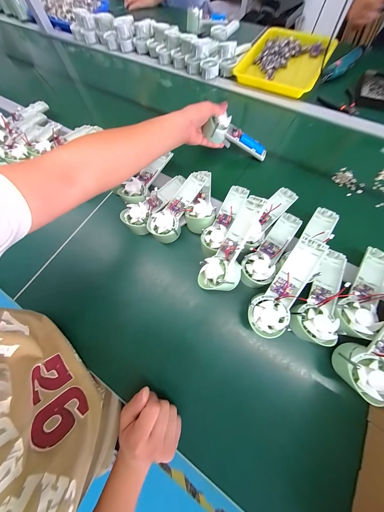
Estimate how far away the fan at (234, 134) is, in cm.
42.1
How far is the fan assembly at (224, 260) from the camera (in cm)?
28.7
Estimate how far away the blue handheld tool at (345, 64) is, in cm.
52.0
